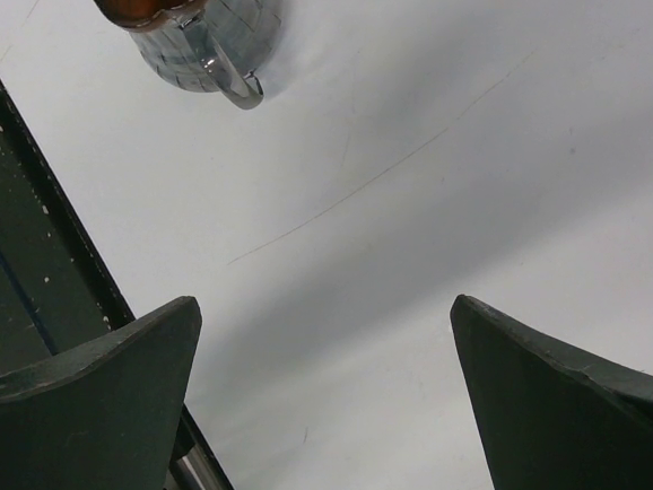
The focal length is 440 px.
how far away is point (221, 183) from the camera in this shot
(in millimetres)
336mm

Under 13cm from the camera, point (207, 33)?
nope

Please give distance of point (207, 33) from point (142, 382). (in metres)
0.206m

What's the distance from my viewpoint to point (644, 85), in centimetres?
28.2cm

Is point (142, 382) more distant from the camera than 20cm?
nope

